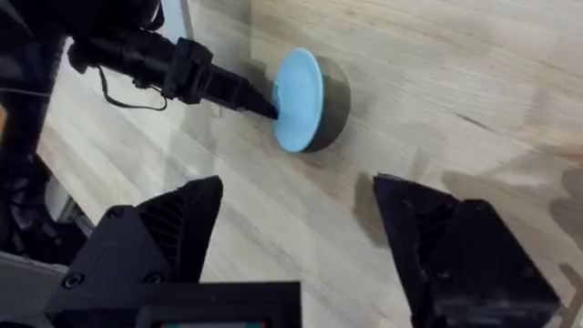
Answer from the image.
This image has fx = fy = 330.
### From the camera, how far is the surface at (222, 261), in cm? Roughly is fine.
46 cm.

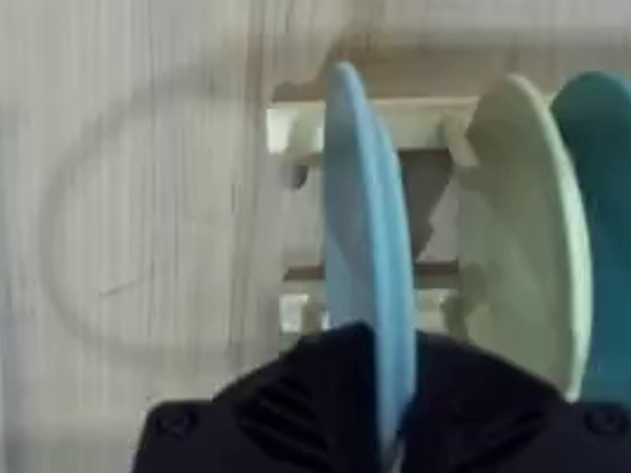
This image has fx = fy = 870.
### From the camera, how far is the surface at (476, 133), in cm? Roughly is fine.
27 cm.

